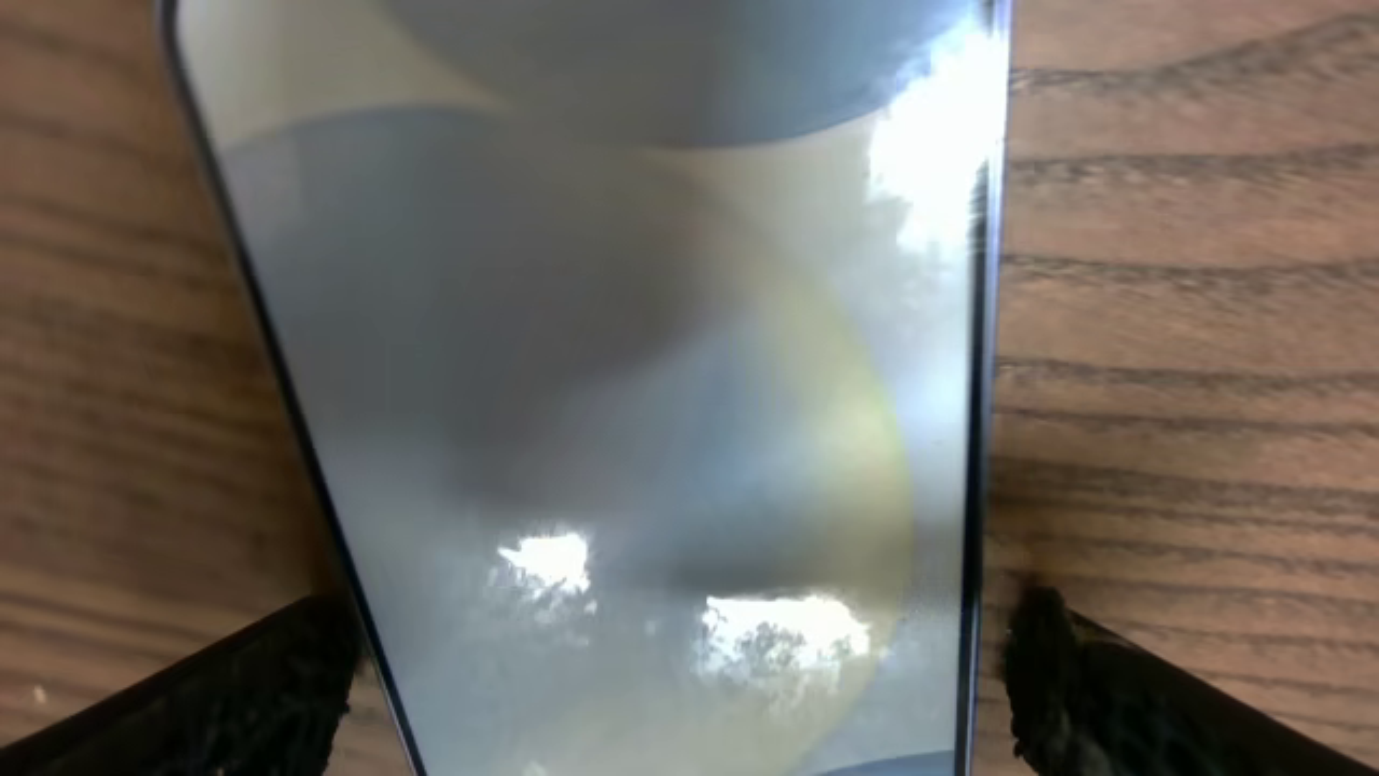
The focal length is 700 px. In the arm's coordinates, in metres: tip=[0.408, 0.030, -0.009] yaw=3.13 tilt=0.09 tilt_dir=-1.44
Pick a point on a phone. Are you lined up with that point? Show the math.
Phone: pixel (610, 216)
Going straight down, the gripper lands at: (684, 636)
Error right in the picture ≈ -0.009 m
Error up in the picture ≈ 0.056 m
Picture right, in the arm's axes = (cos(yaw), sin(yaw)) = (cos(3.13), sin(3.13)) = (-1.000, 0.012)
Picture up, in the arm's axes = (-sin(yaw), cos(yaw)) = (-0.012, -1.000)
Move = error right × picture right + error up × picture up = -0.009 × (-1.000, 0.012) + 0.056 × (-0.012, -1.000) = (0.008, -0.056) m
Target = tip + move = (0.408, 0.030) + (0.008, -0.056) = (0.416, -0.026) m
Distance to move = √(0.008² + (-0.056)²) = 0.057 m
Lined up (within 0.02 m)? 0.057 ≥ 0.02, so no
